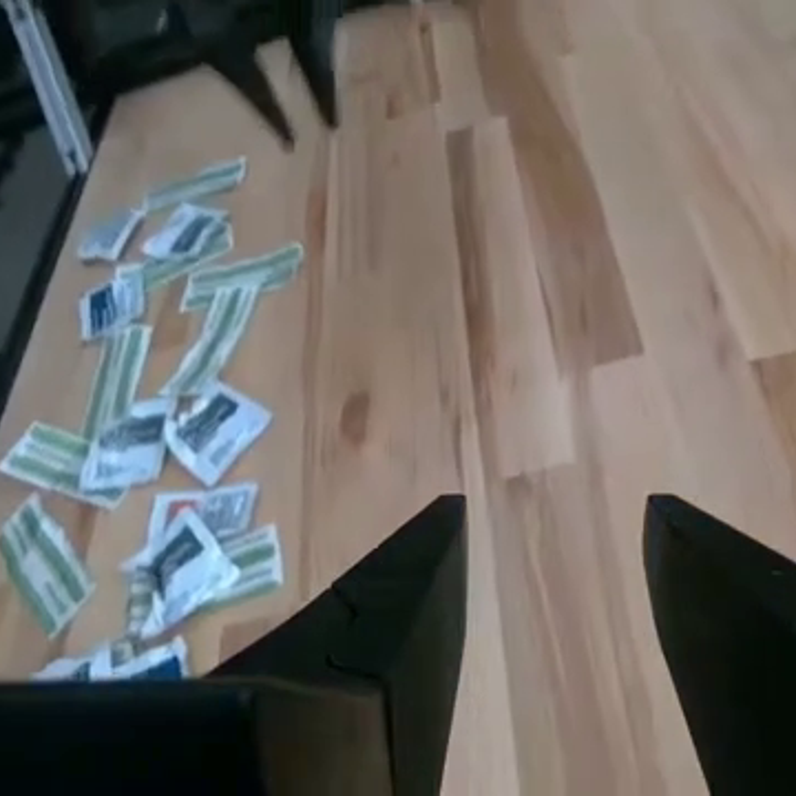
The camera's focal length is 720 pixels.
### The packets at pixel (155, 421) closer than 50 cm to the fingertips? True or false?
True.

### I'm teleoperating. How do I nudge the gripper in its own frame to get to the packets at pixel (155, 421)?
20.9 cm to the left / 10.3 cm down / 28.6 cm forward.

